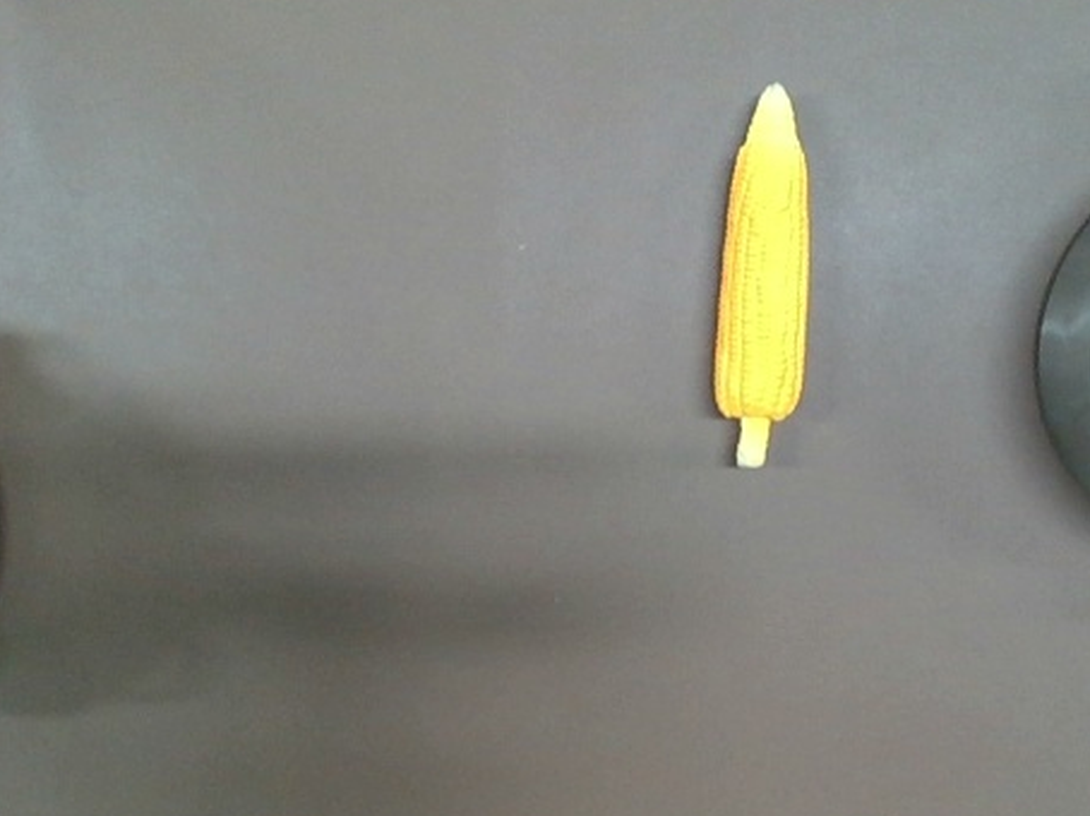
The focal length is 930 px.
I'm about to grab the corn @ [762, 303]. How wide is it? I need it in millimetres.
~46mm.

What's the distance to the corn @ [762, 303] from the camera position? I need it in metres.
~0.510m.

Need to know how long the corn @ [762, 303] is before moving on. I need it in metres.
~0.210m.

